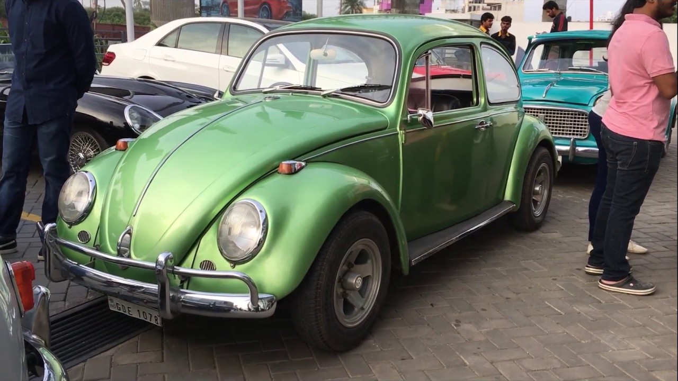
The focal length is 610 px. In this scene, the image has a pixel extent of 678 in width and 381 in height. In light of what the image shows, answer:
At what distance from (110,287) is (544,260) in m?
3.41

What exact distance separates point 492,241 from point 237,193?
3.03m

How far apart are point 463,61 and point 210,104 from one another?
6.56 ft

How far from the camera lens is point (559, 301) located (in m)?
4.17

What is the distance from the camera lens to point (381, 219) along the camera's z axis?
3617mm

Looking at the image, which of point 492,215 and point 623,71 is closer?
point 623,71

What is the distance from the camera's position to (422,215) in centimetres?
410

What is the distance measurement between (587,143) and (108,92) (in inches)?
214

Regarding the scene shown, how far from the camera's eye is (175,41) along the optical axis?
927cm

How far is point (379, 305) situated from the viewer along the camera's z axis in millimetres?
3602

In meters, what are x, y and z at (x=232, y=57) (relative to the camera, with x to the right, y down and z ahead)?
(-1.53, -1.91, 8.73)

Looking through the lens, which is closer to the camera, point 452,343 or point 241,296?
point 241,296

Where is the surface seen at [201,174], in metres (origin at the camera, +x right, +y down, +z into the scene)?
(-0.71, -0.08, 3.15)

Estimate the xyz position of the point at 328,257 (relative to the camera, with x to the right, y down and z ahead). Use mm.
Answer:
(-55, 339, 3086)

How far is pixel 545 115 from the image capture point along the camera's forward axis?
7.45 m

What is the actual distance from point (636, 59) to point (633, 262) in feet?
6.19

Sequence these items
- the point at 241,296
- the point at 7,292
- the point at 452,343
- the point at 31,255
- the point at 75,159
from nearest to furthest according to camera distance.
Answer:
the point at 7,292
the point at 241,296
the point at 452,343
the point at 31,255
the point at 75,159

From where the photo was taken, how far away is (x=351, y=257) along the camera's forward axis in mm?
3389

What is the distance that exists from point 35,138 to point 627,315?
4484 mm

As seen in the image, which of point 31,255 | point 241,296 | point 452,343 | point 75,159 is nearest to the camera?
point 241,296

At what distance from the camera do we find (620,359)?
3.41 metres

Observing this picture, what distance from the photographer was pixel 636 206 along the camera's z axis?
4.14 m

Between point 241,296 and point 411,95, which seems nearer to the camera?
point 241,296
